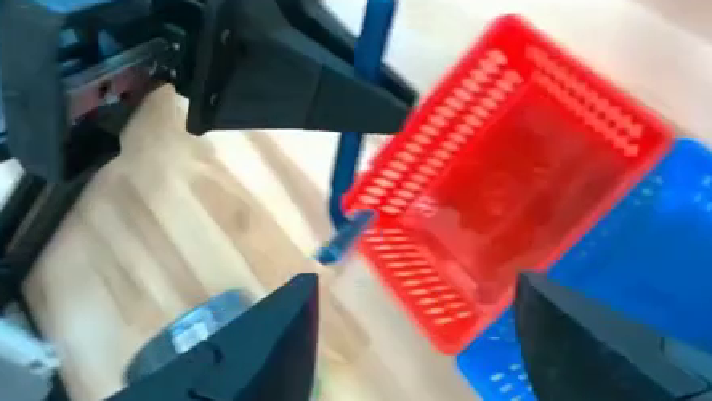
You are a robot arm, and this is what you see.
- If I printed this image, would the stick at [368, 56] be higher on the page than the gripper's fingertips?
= yes
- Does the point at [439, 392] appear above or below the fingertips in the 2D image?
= below
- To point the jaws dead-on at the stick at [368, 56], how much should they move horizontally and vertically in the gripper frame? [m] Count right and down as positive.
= [-0.014, -0.042]
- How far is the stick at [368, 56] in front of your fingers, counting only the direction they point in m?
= 0.103
